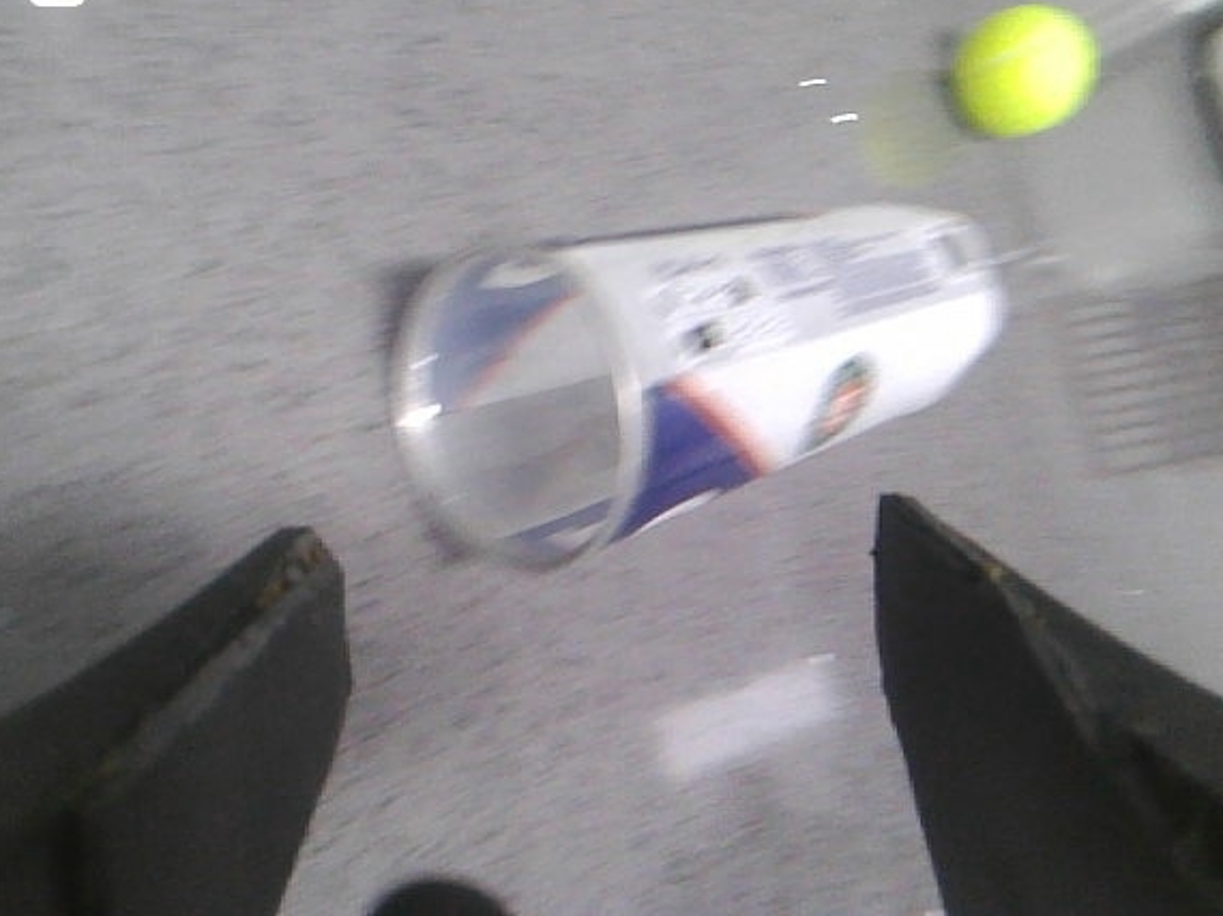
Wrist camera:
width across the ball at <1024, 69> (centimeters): 7.5
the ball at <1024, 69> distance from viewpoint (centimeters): 53.9
